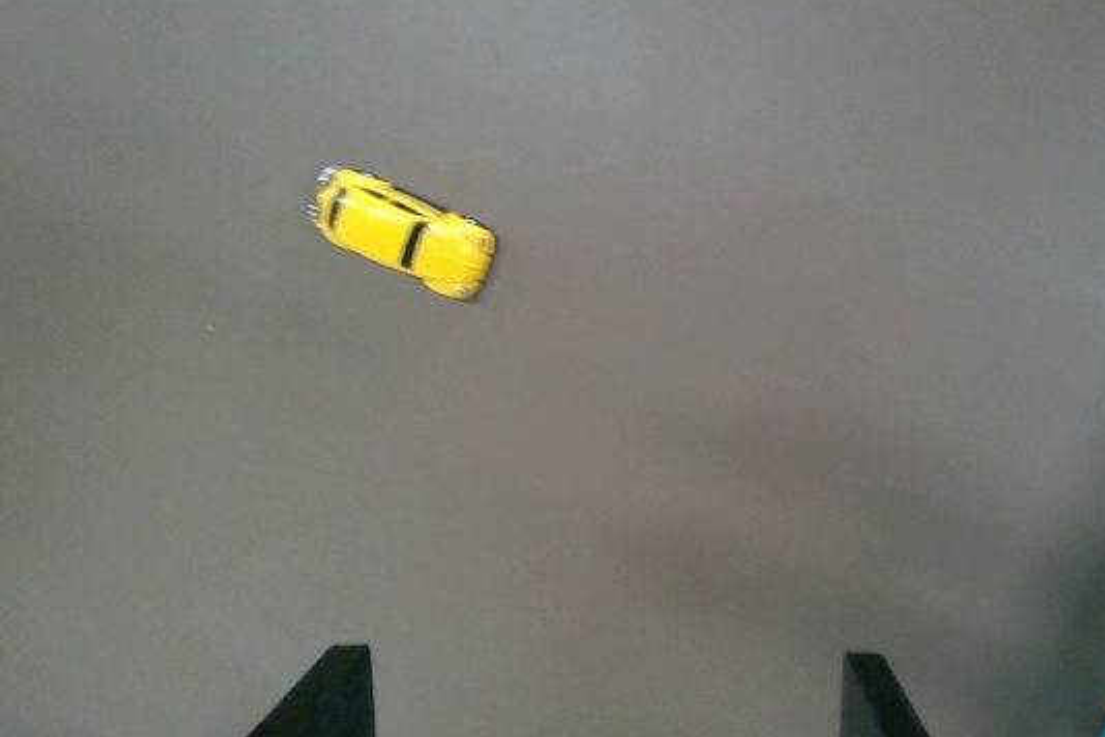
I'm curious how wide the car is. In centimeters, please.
4.6
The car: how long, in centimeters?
10.6
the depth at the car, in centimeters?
45.6
